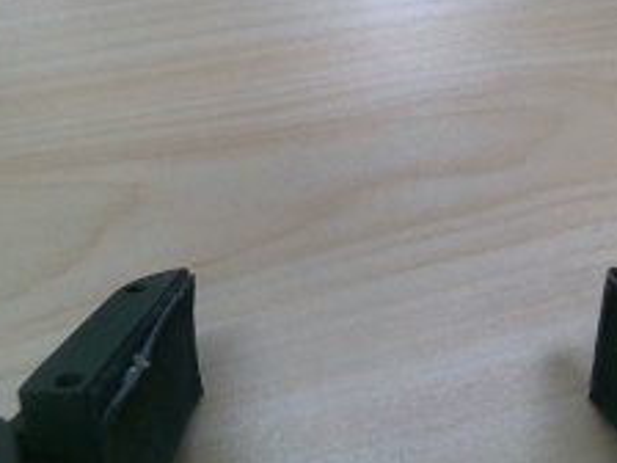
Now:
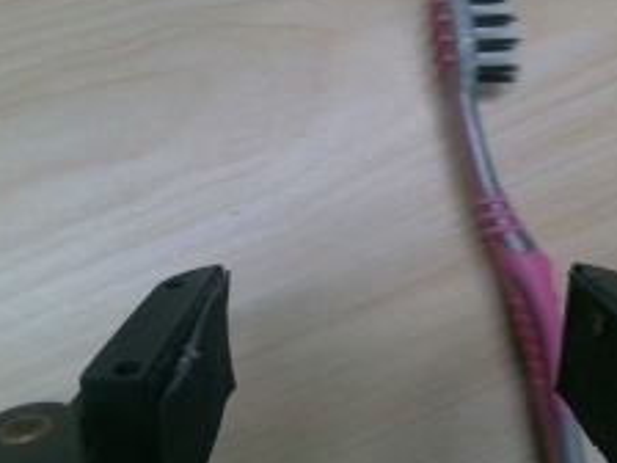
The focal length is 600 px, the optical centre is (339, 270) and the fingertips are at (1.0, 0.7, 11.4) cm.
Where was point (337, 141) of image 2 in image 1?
out of view
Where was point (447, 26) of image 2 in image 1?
out of view
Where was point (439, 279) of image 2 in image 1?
out of view
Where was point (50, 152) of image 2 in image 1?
[406, 162]
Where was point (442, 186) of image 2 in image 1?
out of view
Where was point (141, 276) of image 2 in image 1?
[489, 280]
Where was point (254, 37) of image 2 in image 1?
[597, 89]
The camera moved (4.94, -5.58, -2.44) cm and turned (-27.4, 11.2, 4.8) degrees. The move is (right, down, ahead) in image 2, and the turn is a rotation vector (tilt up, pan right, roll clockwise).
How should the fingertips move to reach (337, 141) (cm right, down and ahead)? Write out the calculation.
Match in image 1: out of view, so can't triangulate
Estimated depth ≈ 14.0 cm
Right of the camera = (x - centre x) · depth / focal length = (337 - 339) · 14.0 / 600 = 0.0 cm
Down from the camera = (y - centre y) · depth / focal length = (141 - 270) · 14.0 / 600 = -3.0 cm
Offset = (right, down, depth) - fingertips = (0.0, -3.0, 14.0) - (1.0, 0.7, 11.4) = (-1.0, -3.7, 2.6) cm
Between the fingers? no
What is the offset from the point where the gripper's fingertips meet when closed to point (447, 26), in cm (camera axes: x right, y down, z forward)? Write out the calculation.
Match in image 1: out of view, so can't triangulate
Estimated depth ≈ 13.6 cm
Right of the camera = (x - centre x) · depth / focal length = (447 - 339) · 13.6 / 600 = 2.4 cm
Down from the camera = (y - centre y) · depth / focal length = (26 - 270) · 13.6 / 600 = -5.5 cm
Offset = (right, down, depth) - fingertips = (2.4, -5.5, 13.6) - (1.0, 0.7, 11.4) = (1.4, -6.2, 2.2) cm
Between the fingers? no
